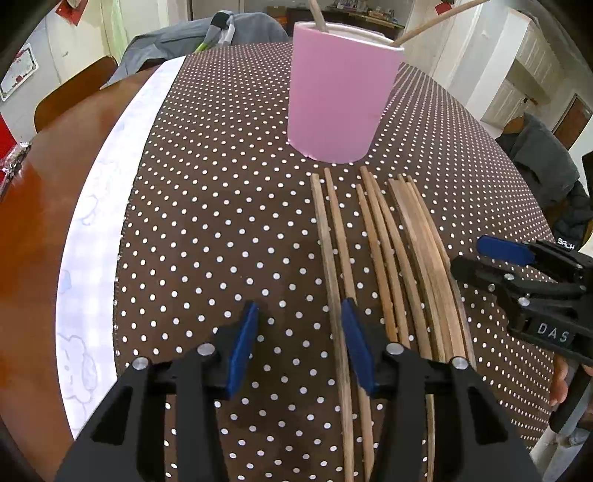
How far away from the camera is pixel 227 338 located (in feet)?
0.28

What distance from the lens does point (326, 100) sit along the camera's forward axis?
127mm

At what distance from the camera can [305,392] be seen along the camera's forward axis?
10.3cm

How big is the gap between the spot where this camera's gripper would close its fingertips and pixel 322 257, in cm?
3.3

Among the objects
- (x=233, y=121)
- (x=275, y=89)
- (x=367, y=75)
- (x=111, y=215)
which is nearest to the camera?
(x=367, y=75)

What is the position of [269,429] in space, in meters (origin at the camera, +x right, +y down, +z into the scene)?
(-0.015, 0.096, 0.091)

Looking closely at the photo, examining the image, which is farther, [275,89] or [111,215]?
[275,89]

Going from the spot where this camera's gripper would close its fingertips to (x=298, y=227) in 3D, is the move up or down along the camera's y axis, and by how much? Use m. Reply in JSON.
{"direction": "up", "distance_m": 0.048}

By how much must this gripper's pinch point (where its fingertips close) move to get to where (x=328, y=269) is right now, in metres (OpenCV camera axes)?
(0.018, -0.022, 0.003)

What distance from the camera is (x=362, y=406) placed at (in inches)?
3.90

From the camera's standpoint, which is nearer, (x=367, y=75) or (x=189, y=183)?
(x=367, y=75)

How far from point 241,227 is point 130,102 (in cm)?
31.6

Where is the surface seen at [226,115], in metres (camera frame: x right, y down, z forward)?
(-0.075, -0.138, 0.199)

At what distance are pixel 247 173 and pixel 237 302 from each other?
96mm

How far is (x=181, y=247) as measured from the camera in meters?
0.13

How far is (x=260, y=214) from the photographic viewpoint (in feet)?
0.49

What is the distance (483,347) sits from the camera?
4.50 inches

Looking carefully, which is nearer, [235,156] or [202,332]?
[202,332]

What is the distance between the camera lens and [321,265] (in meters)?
0.14

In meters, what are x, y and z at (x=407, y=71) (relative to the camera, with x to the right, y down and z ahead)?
(0.247, -0.403, 0.360)

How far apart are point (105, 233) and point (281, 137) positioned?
0.557 ft

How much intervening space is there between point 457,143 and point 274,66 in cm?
29.5

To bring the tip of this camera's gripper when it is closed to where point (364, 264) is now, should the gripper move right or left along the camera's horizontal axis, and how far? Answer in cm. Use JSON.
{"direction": "right", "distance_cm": 4.1}

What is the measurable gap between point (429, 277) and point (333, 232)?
74mm

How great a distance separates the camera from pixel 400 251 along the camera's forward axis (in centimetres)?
14.2

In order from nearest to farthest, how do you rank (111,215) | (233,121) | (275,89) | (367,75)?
(367,75)
(111,215)
(233,121)
(275,89)

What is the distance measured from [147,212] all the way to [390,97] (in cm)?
33.4
